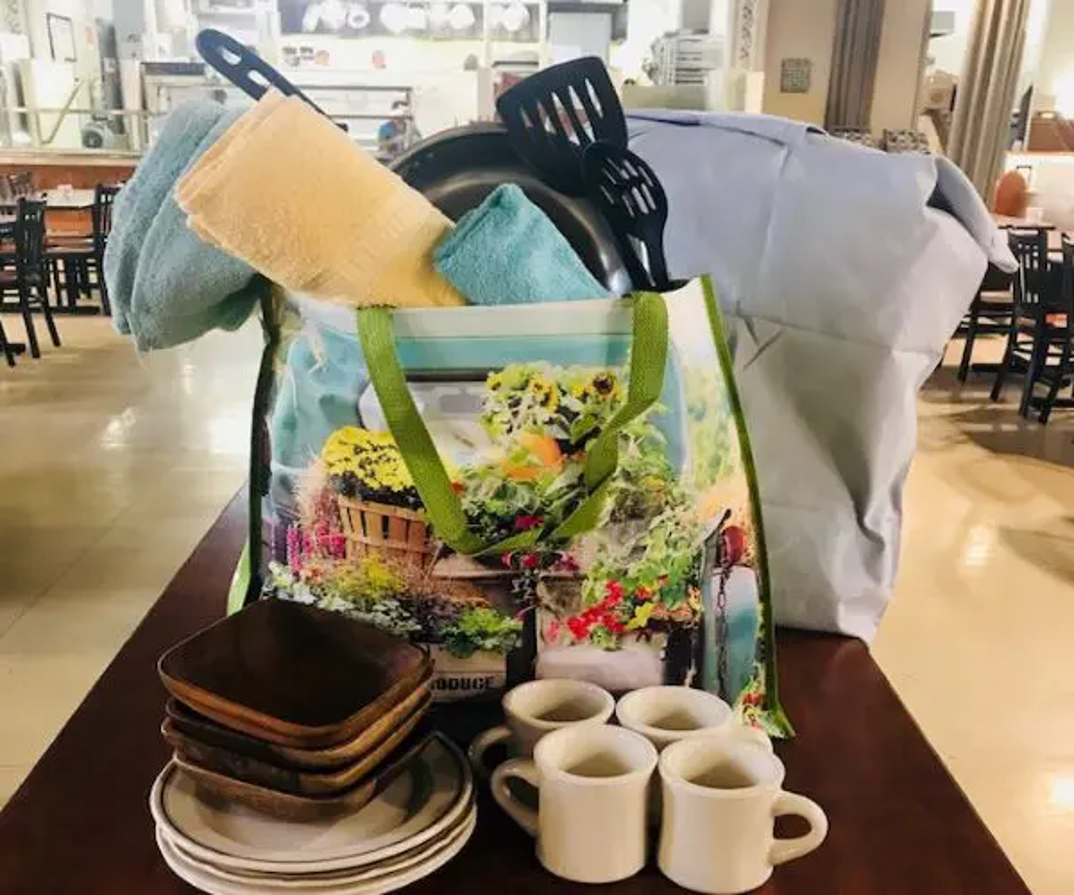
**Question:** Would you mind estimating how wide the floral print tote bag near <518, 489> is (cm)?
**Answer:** around 38.6 cm

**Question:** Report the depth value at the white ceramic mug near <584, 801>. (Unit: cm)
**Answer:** around 105.5 cm

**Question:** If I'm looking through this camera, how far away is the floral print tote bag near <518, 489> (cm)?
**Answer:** around 115.3 cm

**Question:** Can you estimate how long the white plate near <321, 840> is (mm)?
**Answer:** around 199 mm

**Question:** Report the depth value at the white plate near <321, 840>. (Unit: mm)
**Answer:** around 1060 mm

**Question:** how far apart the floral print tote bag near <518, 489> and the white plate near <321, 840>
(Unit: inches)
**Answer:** around 10.9 in

